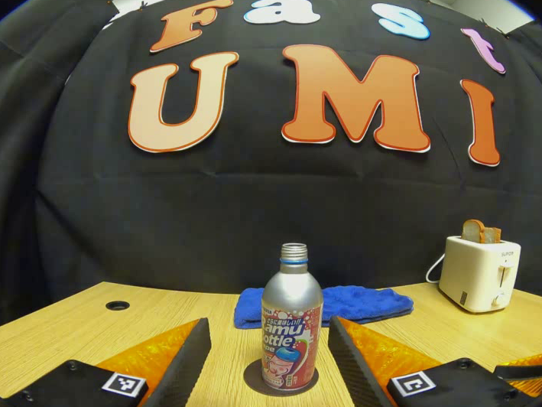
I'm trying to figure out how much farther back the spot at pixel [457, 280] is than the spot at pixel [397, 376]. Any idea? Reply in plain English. The difference in camera distance, the spot at pixel [457, 280] minus the spot at pixel [397, 376], is 33.0 cm.
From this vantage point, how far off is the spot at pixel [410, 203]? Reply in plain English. Looking through the camera, the spot at pixel [410, 203] is about 49.6 cm away.
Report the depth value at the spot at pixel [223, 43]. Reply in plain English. The spot at pixel [223, 43] is at a depth of 53.6 cm.
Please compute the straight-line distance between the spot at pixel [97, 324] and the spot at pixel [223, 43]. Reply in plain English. Measured in 3D, the distance from the spot at pixel [97, 324] to the spot at pixel [223, 43] is 80.2 cm.
